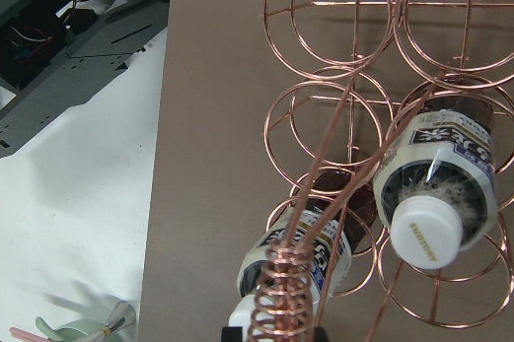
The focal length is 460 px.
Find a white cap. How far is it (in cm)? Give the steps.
Pixel: (425, 231)
Endpoints: (426, 196), (426, 268)
Size in pixels = 268 − 196 = 72 px
Actual size ≈ 3.9 cm
Distance from the camera = focal length × actual size ÷ size in pixels = 460 × 3.9 ÷ 72 = 24.9 cm
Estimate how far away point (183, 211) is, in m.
0.530
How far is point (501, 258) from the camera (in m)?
0.406
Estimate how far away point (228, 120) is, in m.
0.491
